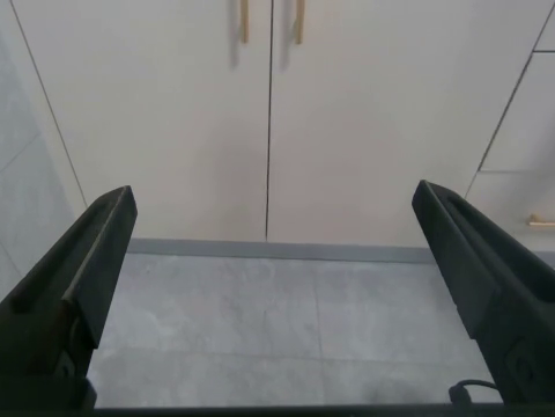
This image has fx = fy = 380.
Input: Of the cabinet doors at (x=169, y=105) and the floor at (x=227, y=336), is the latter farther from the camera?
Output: yes
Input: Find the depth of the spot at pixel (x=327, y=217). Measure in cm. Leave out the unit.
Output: 83.1
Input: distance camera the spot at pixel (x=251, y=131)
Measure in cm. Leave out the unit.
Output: 68.1
